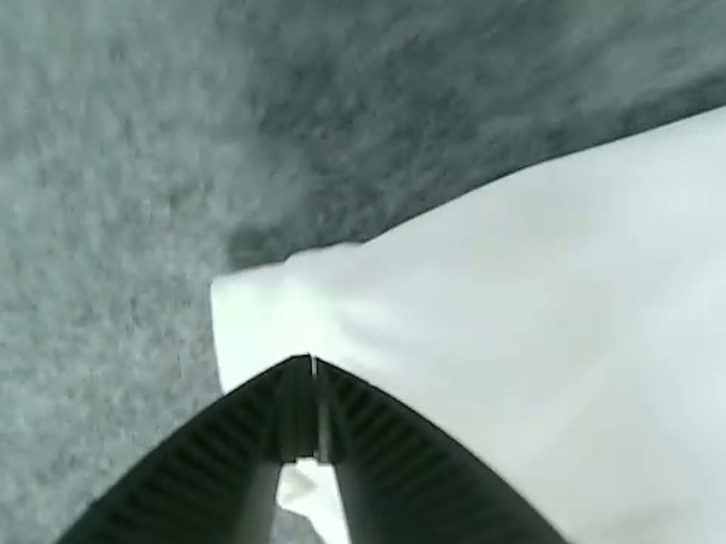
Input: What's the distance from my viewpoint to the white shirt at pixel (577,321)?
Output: 168mm.
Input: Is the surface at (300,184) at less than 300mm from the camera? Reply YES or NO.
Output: YES.
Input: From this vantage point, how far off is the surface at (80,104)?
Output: 155mm.
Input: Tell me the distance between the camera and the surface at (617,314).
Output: 168mm.
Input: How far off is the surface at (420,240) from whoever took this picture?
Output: 163mm.
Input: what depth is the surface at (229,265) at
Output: 167mm.
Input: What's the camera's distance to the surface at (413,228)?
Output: 163mm.
